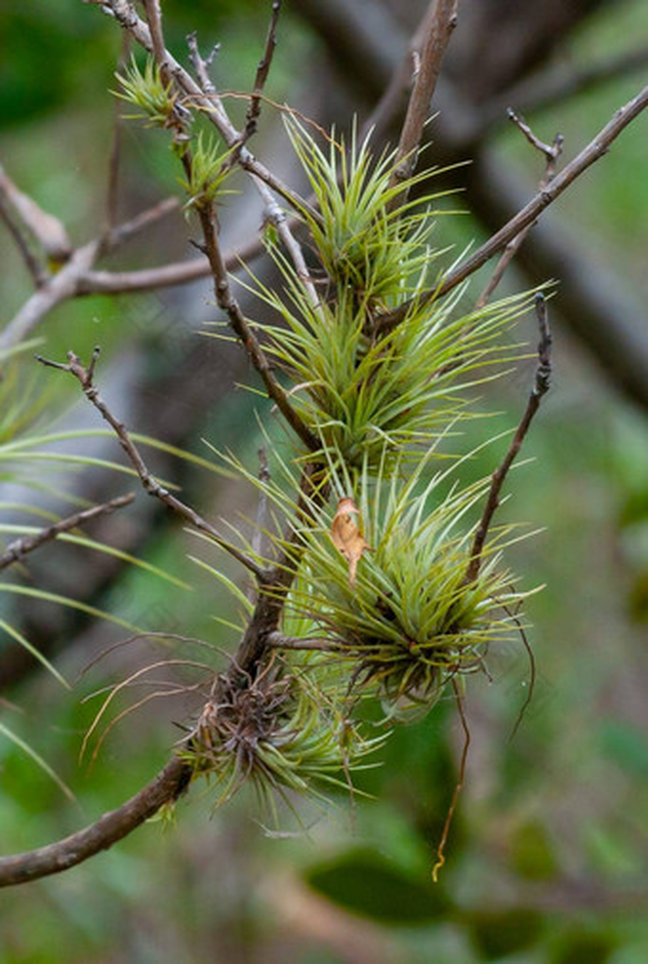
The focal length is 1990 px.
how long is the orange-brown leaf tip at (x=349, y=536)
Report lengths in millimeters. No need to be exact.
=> 26 mm end to end.
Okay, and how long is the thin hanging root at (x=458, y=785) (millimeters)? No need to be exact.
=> 63 mm.
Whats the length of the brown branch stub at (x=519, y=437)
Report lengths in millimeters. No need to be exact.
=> Around 83 mm long.
